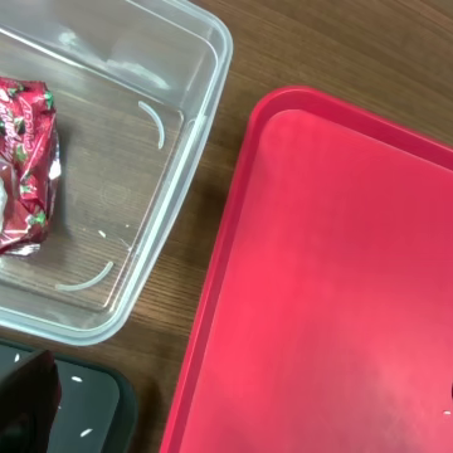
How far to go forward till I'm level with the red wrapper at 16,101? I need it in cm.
19.1
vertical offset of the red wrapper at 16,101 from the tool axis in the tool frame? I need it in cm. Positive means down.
-3.2
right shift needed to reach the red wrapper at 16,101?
no
